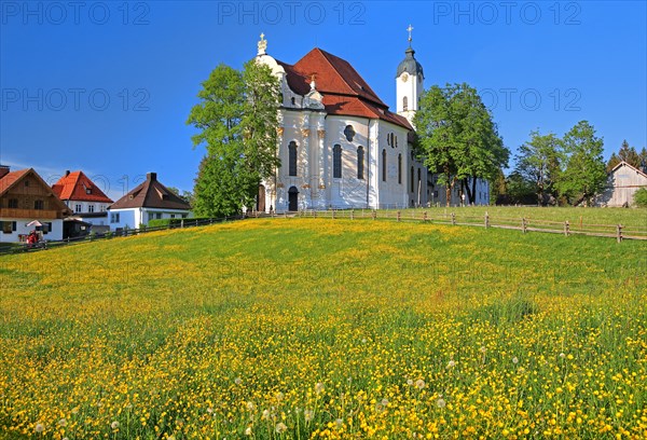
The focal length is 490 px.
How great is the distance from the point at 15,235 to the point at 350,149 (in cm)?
3884

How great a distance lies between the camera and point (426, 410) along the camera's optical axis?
6355 mm

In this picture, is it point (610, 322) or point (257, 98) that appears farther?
point (257, 98)

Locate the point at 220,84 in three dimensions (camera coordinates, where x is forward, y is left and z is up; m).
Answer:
(51.75, 10.86, 14.28)

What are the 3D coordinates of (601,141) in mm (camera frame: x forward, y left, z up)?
(72125, -40829, 11496)

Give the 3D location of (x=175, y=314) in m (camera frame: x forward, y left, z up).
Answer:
(14.38, 4.35, -2.77)

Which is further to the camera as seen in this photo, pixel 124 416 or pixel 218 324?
pixel 218 324

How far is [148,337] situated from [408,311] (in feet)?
21.0

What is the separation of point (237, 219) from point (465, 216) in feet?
73.7

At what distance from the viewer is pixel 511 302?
12.8 m

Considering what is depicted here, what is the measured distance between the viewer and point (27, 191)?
55.0 metres

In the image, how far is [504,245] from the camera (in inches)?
1148

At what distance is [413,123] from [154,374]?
70112 millimetres

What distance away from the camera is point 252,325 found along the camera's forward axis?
1222 centimetres

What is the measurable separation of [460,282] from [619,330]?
11882 millimetres

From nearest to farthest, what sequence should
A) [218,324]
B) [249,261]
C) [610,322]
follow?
1. [610,322]
2. [218,324]
3. [249,261]

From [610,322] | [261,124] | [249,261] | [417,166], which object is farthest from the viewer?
[417,166]

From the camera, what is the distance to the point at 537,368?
7.89 meters

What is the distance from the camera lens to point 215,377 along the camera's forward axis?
8.49 m

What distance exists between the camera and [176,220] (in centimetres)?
5000

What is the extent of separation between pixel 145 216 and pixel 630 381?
207ft

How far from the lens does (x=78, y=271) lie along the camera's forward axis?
29.3 metres

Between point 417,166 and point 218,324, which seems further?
point 417,166
